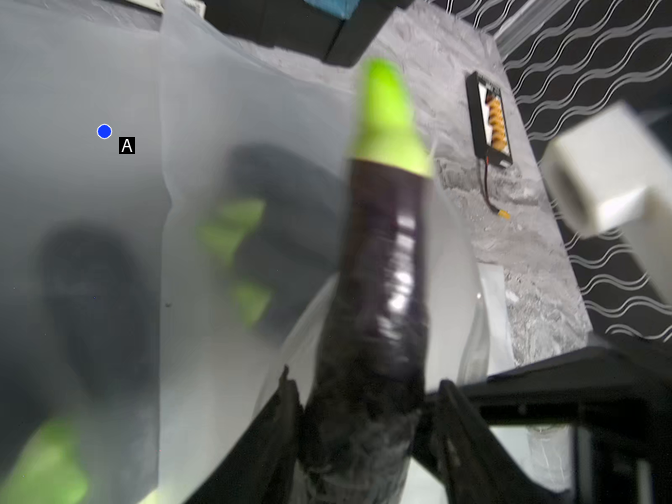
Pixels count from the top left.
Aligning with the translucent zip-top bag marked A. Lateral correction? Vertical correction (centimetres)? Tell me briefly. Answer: Roughly 16.9 cm left and 6.4 cm up.
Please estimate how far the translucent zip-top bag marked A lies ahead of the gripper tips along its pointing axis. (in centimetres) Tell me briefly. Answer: That'd be 12.6 cm.
